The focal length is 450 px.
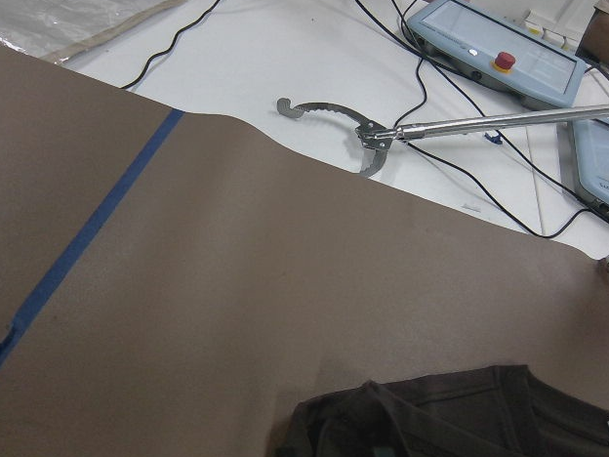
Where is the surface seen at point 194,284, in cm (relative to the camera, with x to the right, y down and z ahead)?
(-6.5, 3.3, 27.1)

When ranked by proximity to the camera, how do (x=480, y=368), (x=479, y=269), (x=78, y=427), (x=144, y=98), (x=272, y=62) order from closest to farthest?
(x=78, y=427)
(x=480, y=368)
(x=479, y=269)
(x=144, y=98)
(x=272, y=62)

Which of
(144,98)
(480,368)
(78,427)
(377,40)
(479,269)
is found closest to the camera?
(78,427)

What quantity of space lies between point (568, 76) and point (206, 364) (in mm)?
809

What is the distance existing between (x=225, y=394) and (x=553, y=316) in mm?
240

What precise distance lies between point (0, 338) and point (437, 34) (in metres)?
0.743

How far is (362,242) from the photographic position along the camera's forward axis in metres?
0.325

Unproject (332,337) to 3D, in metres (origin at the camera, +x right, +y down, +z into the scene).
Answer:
(0.017, 0.065, 0.272)

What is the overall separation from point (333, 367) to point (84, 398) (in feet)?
0.426

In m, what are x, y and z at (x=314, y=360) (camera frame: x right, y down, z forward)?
(0.006, 0.076, 0.260)

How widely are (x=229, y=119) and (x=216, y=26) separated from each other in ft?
1.196

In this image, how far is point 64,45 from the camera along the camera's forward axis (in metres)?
0.538

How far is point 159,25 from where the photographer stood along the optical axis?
2.045 ft

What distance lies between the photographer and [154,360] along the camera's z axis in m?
0.237

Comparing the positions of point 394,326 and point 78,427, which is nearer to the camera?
point 78,427

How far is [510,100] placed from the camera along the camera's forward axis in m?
0.739

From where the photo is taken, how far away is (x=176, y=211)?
30.0 cm

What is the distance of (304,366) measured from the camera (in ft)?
0.841

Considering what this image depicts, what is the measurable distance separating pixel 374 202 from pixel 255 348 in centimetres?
15.5

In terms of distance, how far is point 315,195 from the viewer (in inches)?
13.47

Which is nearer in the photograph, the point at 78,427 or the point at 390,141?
the point at 78,427

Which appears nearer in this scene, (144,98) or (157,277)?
(157,277)

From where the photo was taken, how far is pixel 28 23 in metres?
0.543
